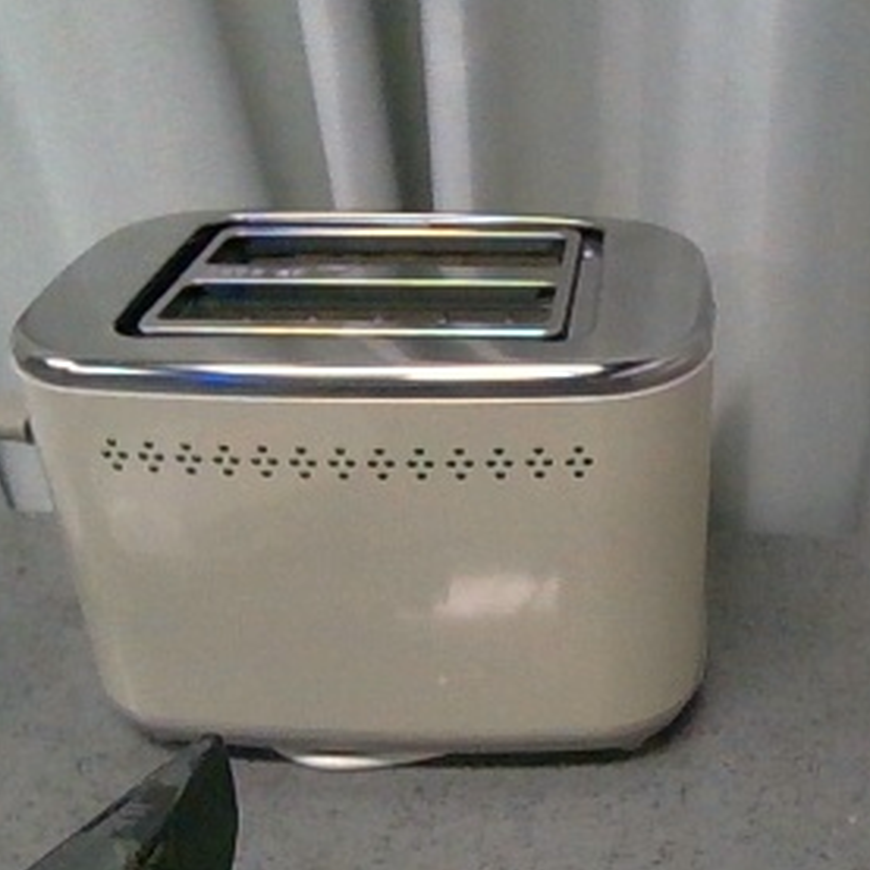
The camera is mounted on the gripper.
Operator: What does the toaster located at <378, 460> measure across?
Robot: 236 mm.
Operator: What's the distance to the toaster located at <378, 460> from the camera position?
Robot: 423 mm.
